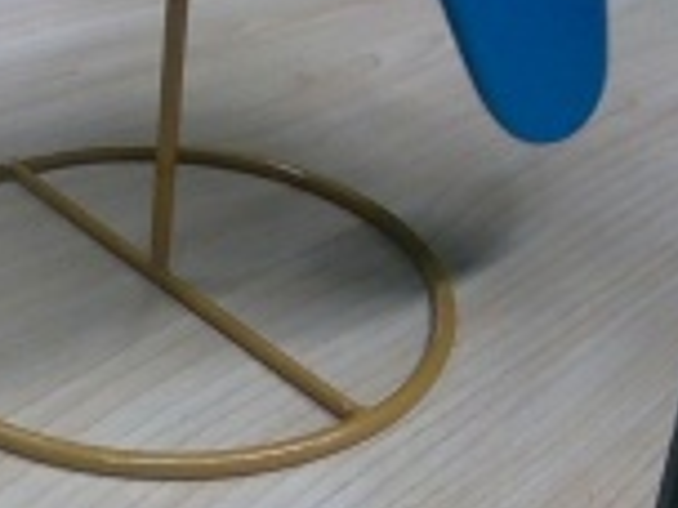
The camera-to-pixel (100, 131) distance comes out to 34.4 centimeters.
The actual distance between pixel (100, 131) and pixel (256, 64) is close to 9.7 centimeters.
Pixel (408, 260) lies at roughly 29.4 centimeters from the camera.
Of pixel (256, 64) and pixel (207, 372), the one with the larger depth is pixel (256, 64).
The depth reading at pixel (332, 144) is 35.9 centimeters.
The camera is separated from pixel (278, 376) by 23.6 centimeters.
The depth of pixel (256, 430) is 21.7 centimeters.
